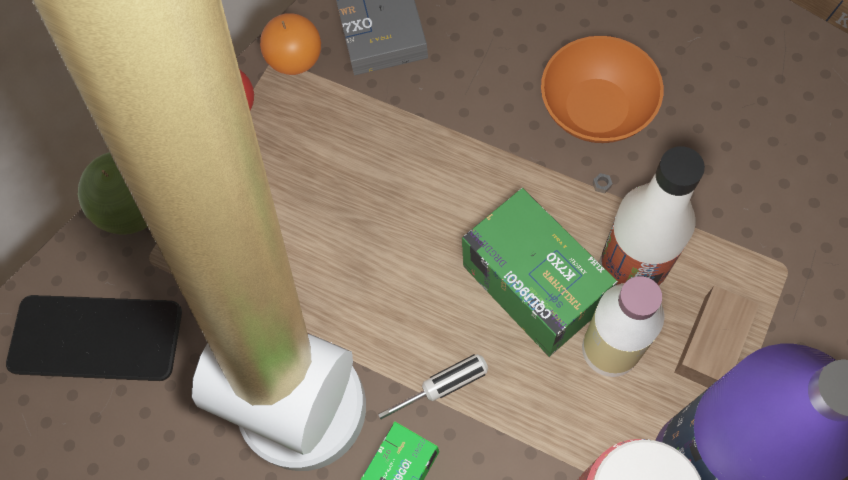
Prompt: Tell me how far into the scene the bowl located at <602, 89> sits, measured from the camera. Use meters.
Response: 0.876 meters.

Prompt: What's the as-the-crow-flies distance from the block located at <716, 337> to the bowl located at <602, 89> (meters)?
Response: 0.279 meters.

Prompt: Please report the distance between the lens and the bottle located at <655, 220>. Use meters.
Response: 0.642 meters.

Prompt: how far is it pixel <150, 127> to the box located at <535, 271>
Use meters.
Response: 0.447 meters.

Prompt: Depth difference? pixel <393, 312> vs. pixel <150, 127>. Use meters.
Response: 0.466 meters.

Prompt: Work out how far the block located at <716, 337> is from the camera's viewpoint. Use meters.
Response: 0.747 meters.

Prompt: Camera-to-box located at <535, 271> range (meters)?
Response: 0.733 meters.

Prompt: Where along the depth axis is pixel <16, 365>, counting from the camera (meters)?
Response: 0.803 meters.

